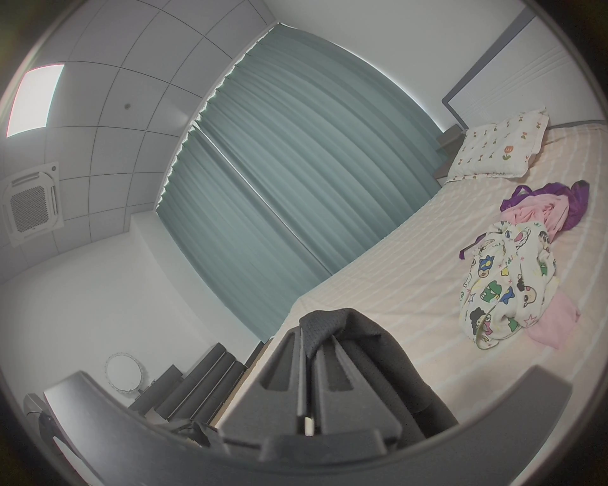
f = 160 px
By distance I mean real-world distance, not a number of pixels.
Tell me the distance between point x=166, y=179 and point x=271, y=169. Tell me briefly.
Around 1.89 metres, point to point.
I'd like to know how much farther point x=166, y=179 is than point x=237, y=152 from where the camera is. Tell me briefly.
0.42 metres behind.
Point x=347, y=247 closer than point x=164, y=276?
yes
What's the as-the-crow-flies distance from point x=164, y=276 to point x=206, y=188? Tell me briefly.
Somewhere around 1.37 metres.
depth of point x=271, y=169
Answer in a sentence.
I'd say 1.52 metres.
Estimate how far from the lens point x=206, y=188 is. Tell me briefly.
Close to 1.79 metres.
